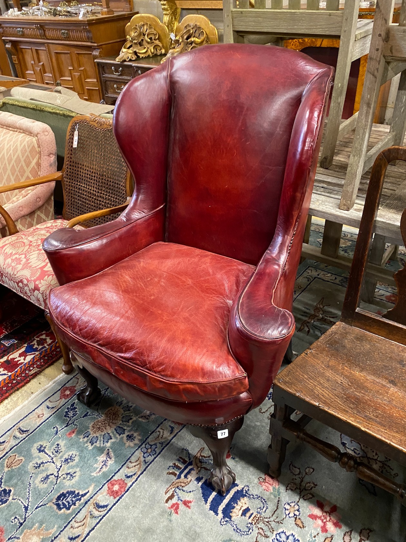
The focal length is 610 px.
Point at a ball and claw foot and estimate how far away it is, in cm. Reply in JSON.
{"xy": [219, 451], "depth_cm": 185.3}
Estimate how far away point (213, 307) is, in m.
1.86
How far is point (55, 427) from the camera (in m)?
2.15
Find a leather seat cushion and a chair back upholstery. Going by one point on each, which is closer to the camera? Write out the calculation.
Leather seat cushion: pixel (158, 322), depth ≈ 179.8 cm
Chair back upholstery: pixel (221, 141), depth ≈ 201.2 cm
Depths: 179.8 < 201.2
Closer to the camera: leather seat cushion
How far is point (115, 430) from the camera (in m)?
2.12
